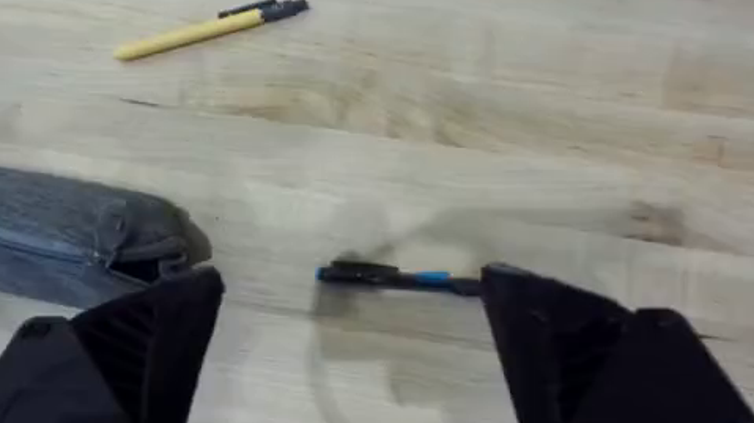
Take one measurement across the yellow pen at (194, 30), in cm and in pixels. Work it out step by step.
Physical size ~ 14.4 cm
Opposite edges: (114, 52), (306, 0)
Size in the image = sqrt((306 - 114)**2 + (52 - 0)**2) = 199 px
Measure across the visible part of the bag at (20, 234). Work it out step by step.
Physical size ~ 7.9 cm
Opposite edges: (10, 291), (31, 174)
Size in the image = sqrt((31 - 10)**2 + (291 - 174)**2) = 119 px
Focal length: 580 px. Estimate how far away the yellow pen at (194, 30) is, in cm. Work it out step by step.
Depth = focal length * physical size / size in the image = 580 * 14.4 / 199 = 42.0 cm
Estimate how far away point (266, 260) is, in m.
0.408
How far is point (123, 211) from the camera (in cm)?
35.7
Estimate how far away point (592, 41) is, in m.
0.392
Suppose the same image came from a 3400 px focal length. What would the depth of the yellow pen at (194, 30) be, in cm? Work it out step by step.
Depth = focal length * physical size / size in the image = 3400 * 14.4 / 199 = 246.0 cm
